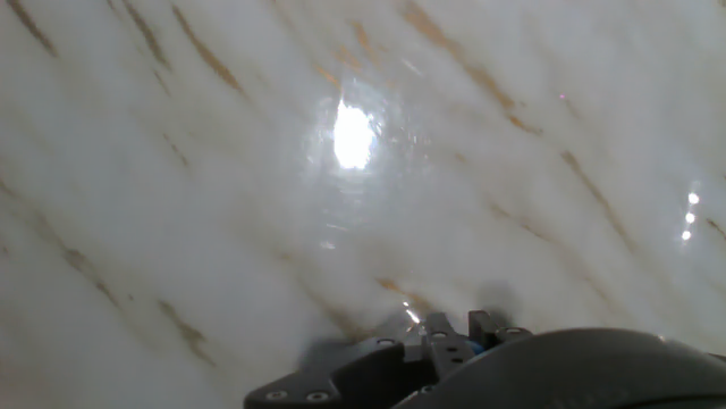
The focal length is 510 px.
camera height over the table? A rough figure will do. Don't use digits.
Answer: Three hundred fifty-two millimetres
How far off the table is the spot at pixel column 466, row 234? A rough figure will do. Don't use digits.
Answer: Zero millimetres
